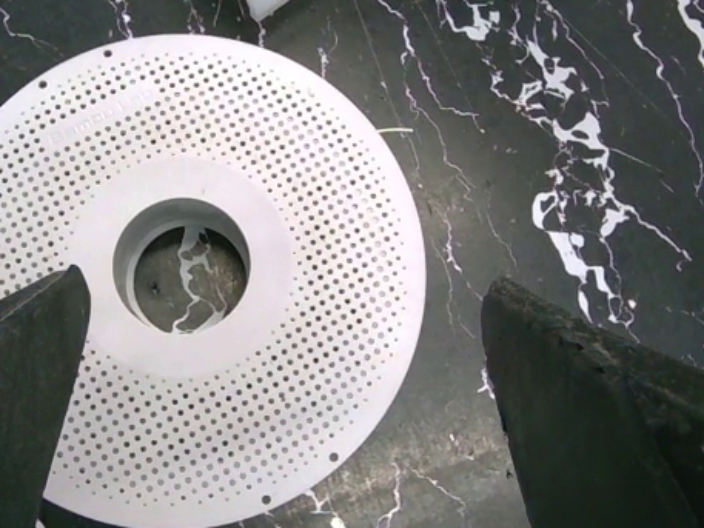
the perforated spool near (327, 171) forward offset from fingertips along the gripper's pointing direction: 10.9 cm
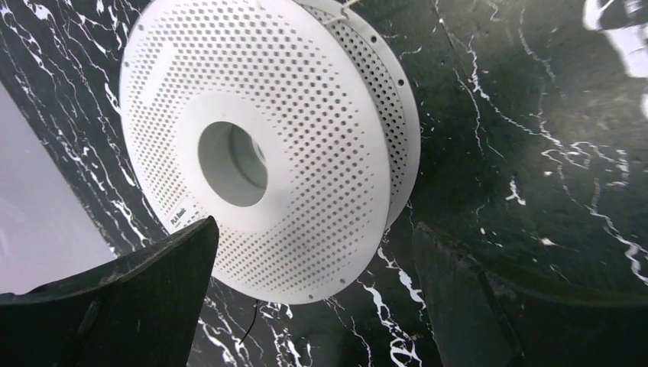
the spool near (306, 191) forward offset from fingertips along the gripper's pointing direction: 3.0 cm
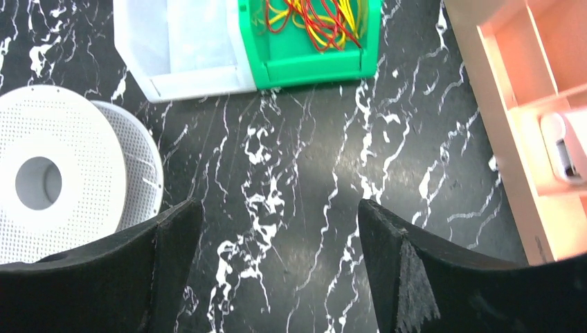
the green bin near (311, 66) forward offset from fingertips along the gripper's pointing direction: 17.8 cm
